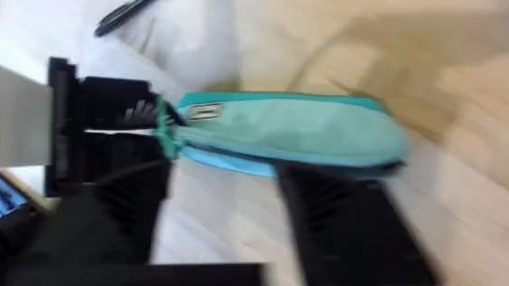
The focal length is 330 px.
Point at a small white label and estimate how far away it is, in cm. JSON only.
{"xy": [203, 111], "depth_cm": 33.5}
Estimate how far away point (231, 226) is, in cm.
41.0
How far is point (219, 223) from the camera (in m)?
0.415
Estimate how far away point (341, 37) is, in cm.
31.8
